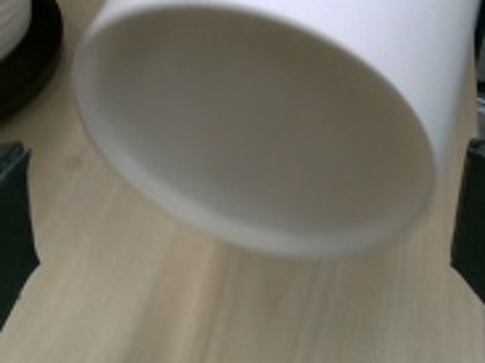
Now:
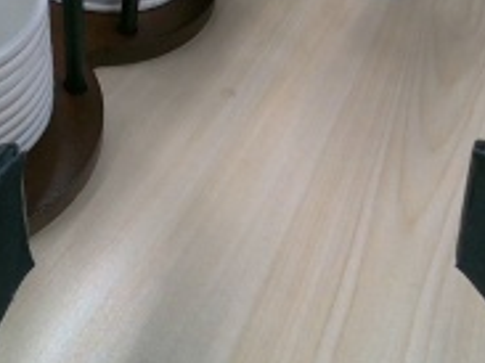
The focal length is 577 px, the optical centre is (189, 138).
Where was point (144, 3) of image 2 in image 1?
out of view
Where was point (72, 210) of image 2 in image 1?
out of view
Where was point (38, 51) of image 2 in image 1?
out of view
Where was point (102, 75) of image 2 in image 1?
out of view
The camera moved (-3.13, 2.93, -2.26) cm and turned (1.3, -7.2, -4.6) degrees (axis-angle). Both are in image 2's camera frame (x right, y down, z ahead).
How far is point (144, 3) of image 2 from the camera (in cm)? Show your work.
Same point in image 1: out of view, so can't triangulate
Estimated depth ~ 23.3 cm
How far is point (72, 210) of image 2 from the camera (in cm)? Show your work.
Same point in image 1: out of view, so can't triangulate
Estimated depth ~ 18.2 cm
